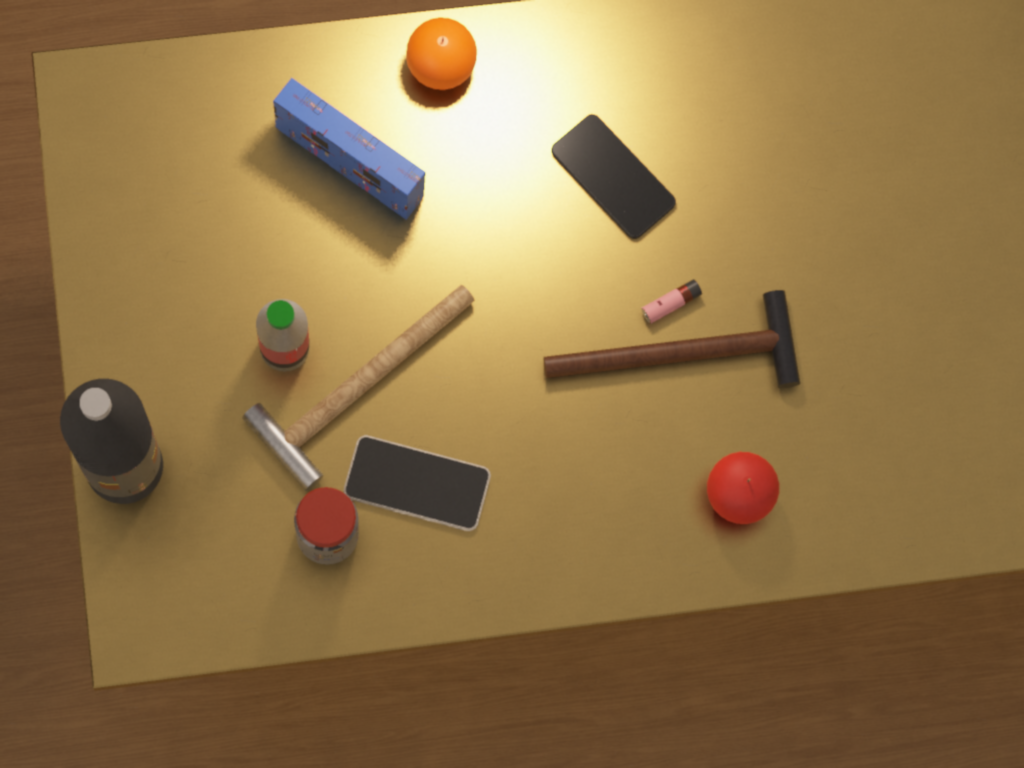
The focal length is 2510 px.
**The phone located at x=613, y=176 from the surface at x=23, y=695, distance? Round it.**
roughly 1.1 meters

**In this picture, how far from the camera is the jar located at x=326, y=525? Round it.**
roughly 2.7 meters

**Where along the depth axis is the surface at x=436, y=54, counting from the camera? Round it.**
roughly 2.9 meters

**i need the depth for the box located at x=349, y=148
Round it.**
roughly 2.8 meters

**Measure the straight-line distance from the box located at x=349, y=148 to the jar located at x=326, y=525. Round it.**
roughly 0.4 meters

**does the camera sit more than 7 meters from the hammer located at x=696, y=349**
no

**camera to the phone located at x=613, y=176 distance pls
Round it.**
roughly 2.9 meters

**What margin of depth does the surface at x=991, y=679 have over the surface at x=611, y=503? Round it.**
roughly 0.6 meters

